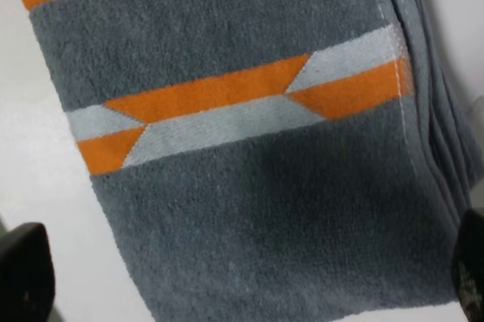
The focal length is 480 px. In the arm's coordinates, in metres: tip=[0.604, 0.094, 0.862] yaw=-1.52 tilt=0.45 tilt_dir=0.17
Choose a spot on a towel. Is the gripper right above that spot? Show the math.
Towel: at (279, 151)
Where the gripper would land: (251, 213)
Offset right in the image ≈ 0.012 m
Offset up in the image ≈ 0.025 m
Image right, in the arm's axes = (cos(yaw), sin(yaw)) = (cos(-1.52), sin(-1.52)) = (0.051, -0.999)
Image up, in the arm's axes = (-sin(yaw), cos(yaw)) = (0.999, 0.051)
Move = offset right × image right + offset up × image up = 0.012 × (0.051, -0.999) + 0.025 × (0.999, 0.051) = (0.026, -0.011) m
Target = tip + move = (0.604, 0.094) + (0.026, -0.011) = (0.630, 0.083) m
Length of the move = √(0.026² + (-0.011)²) = 0.028 m
Lined up (within 0.02 m)? 0.028 ≥ 0.02, so no
